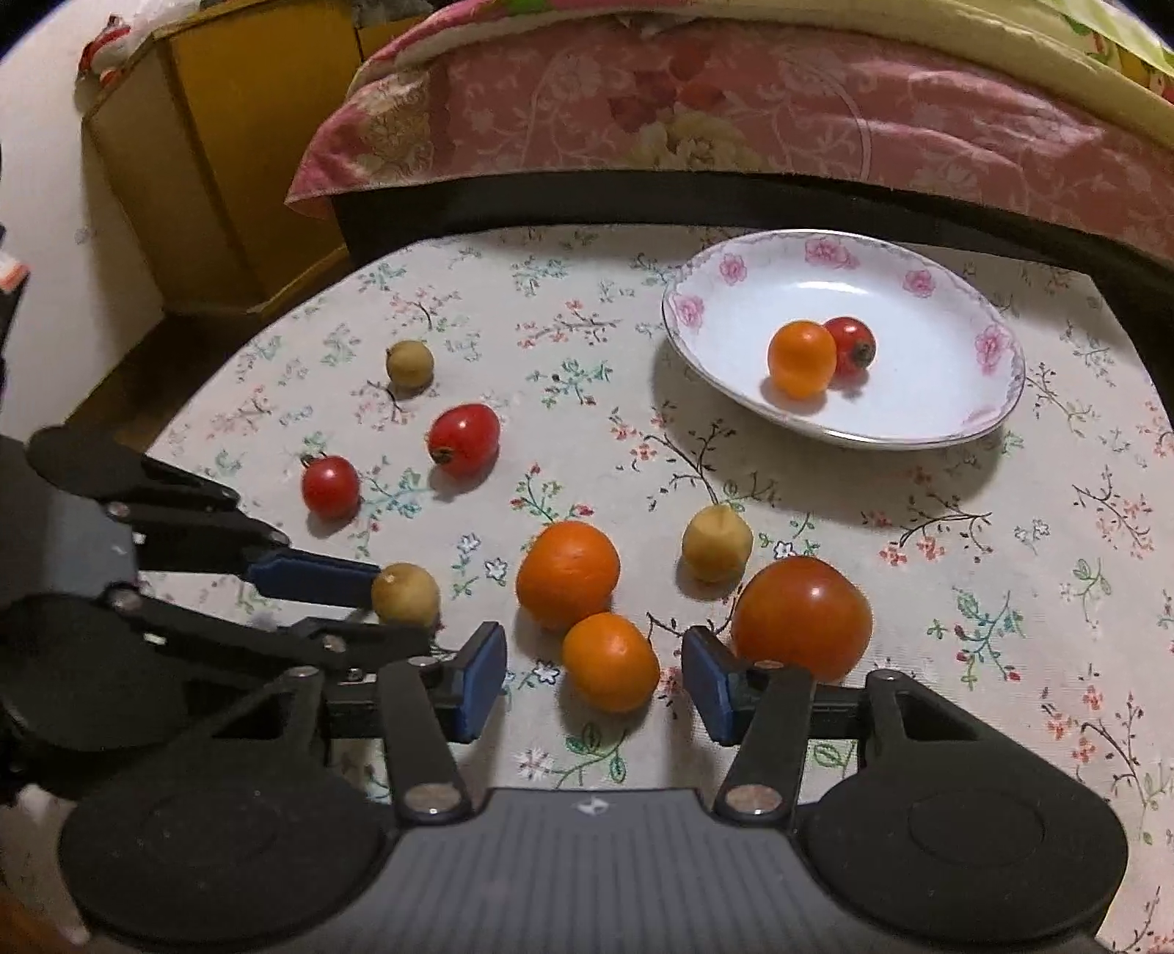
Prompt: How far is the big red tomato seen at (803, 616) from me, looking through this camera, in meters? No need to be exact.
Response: roughly 0.14 m

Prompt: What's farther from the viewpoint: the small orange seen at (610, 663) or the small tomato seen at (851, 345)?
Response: the small tomato

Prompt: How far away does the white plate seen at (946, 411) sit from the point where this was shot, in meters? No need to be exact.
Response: roughly 0.21 m

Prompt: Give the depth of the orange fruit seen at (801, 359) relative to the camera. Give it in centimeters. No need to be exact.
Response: roughly 22 cm

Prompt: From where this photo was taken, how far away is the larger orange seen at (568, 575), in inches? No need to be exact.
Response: roughly 7 in

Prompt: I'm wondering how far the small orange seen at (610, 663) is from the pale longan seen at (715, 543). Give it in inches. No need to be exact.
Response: roughly 2 in

